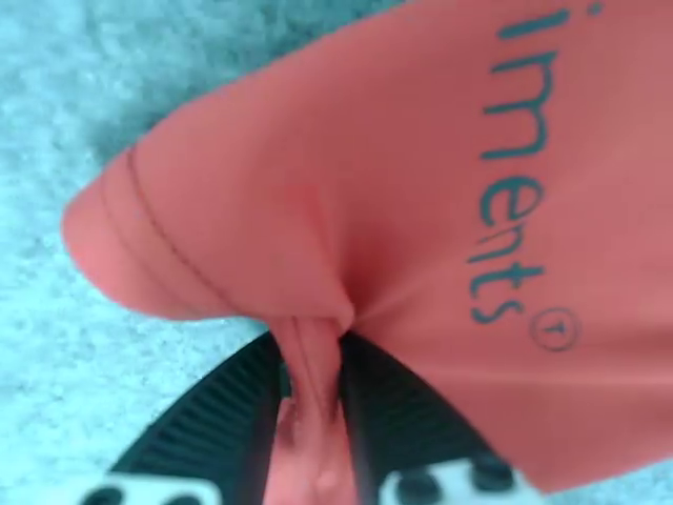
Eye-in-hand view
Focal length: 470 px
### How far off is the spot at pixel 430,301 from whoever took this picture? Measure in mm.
112 mm

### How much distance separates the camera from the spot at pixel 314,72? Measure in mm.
74 mm

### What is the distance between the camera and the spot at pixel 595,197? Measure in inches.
3.9 in

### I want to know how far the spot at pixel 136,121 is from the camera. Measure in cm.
8.4 cm

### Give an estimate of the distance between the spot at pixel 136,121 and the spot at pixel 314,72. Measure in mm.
34 mm

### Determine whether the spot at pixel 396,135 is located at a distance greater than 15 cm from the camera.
no

